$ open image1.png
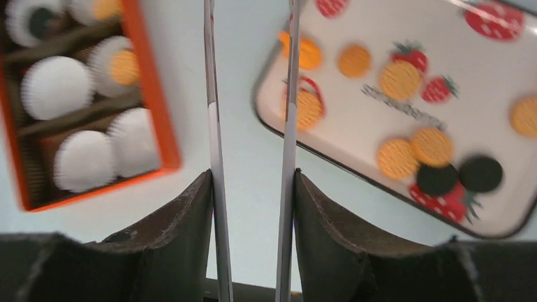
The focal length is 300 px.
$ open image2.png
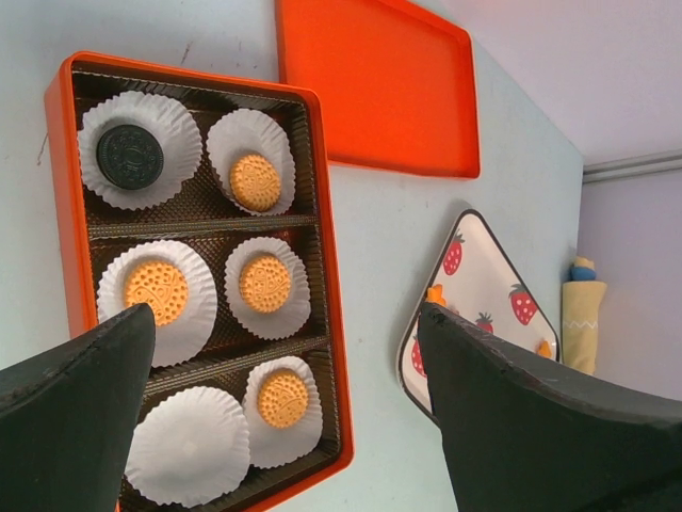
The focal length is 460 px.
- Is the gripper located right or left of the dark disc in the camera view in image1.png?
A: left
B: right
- A
